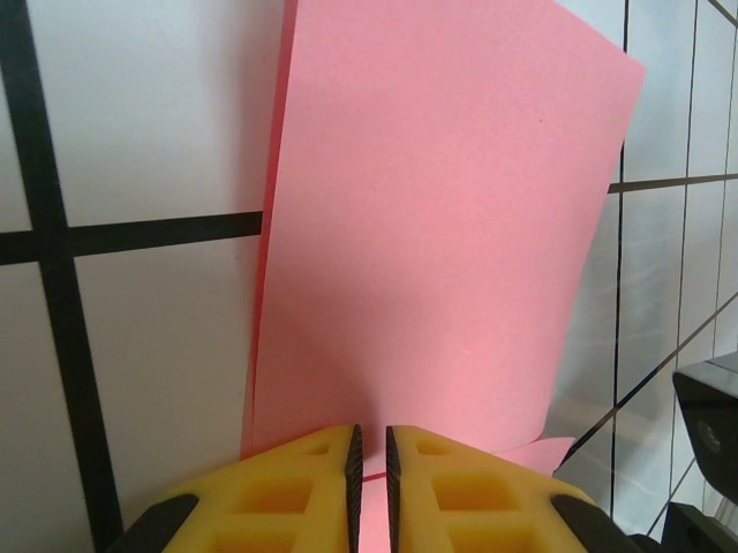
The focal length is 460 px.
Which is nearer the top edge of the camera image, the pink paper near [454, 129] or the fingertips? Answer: the pink paper near [454, 129]
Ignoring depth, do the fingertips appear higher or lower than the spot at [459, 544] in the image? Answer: higher
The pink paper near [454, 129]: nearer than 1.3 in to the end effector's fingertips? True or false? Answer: false
